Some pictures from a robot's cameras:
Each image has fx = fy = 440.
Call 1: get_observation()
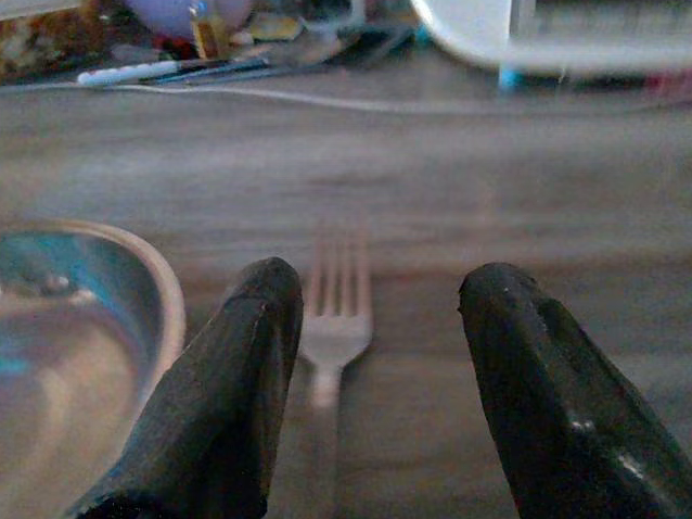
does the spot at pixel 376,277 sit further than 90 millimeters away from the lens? yep
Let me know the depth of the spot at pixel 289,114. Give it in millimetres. about 272 millimeters
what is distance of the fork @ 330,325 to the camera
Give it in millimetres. about 143 millimeters
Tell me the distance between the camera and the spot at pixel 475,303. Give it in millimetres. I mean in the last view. about 92 millimeters
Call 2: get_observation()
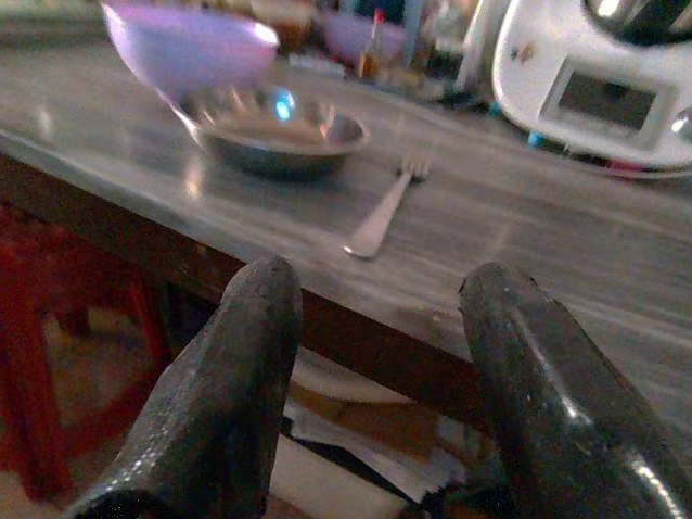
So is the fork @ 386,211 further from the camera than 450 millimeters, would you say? nope
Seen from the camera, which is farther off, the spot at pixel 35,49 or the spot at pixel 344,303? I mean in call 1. the spot at pixel 35,49
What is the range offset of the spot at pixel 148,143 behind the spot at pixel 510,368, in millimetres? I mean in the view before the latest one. about 184 millimeters
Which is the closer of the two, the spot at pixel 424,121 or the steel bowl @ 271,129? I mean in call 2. the steel bowl @ 271,129
